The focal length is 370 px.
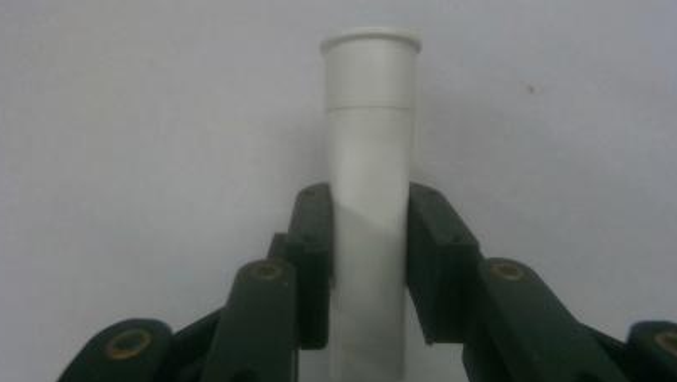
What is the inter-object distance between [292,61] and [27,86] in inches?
4.19

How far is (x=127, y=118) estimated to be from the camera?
141 mm

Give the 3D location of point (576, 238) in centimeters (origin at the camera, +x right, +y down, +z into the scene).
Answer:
(8.6, 1.7, 13.3)

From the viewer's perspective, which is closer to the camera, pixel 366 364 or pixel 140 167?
pixel 366 364

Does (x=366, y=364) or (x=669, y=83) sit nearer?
(x=366, y=364)

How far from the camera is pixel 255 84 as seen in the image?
14.5 cm

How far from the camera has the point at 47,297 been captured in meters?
0.13

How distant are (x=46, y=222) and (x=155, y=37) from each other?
84mm

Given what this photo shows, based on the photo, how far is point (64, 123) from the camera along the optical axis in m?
0.14

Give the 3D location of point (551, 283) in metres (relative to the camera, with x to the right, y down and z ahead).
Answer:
(0.076, 0.033, 0.130)

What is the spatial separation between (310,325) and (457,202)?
8.1 cm

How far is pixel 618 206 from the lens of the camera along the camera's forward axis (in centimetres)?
13.5

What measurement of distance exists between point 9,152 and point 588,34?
234 mm

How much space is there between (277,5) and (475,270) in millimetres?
134

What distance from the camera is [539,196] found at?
13.6 cm

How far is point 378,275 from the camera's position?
8.4 centimetres

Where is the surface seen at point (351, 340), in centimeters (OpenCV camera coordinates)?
(0.3, 3.5, 8.5)

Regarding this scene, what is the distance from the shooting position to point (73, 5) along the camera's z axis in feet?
0.50

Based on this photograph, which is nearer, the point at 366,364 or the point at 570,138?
the point at 366,364

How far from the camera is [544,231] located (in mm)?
133

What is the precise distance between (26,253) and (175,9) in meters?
0.11
